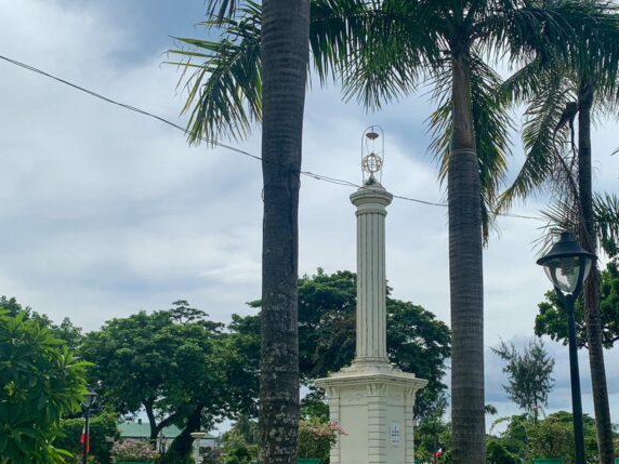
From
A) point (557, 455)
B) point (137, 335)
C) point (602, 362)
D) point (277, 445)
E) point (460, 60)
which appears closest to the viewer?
point (277, 445)

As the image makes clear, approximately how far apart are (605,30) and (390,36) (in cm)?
253

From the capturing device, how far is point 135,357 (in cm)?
3961

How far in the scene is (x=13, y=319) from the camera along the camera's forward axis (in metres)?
7.16

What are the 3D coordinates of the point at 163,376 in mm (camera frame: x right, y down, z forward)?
(-7532, 7586, 39745)

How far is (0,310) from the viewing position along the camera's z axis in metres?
7.22

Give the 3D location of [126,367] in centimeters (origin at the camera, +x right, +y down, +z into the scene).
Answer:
(-945, 705, 3977)

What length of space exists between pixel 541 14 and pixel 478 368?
4273 mm

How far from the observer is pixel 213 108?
855 cm

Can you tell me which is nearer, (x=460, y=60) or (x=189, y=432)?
(x=460, y=60)

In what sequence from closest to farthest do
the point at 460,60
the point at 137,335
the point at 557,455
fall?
the point at 460,60, the point at 557,455, the point at 137,335

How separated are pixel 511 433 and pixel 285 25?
37538 millimetres

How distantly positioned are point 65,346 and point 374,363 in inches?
525

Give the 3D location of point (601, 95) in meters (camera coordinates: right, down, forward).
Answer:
(4.66, -2.18, 11.95)

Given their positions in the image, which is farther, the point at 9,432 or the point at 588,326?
the point at 588,326

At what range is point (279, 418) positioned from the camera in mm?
5324

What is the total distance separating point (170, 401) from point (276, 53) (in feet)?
118

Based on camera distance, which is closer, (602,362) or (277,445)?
(277,445)

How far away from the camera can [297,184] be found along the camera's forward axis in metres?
5.95

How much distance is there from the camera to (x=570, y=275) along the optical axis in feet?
25.1

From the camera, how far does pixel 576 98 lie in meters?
12.9

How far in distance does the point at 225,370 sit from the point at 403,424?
2237 cm

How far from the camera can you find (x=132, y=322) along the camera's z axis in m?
41.9
